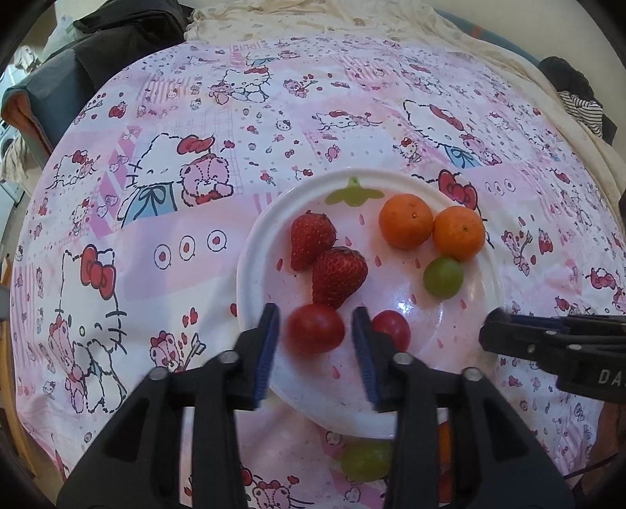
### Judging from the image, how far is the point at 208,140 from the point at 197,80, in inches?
8 inches.

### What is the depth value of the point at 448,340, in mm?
153 millimeters.

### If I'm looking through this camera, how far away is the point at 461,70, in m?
0.44 meters.

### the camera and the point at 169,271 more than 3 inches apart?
Yes.

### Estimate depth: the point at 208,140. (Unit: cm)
21 centimeters.

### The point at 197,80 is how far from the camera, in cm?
28 centimeters.

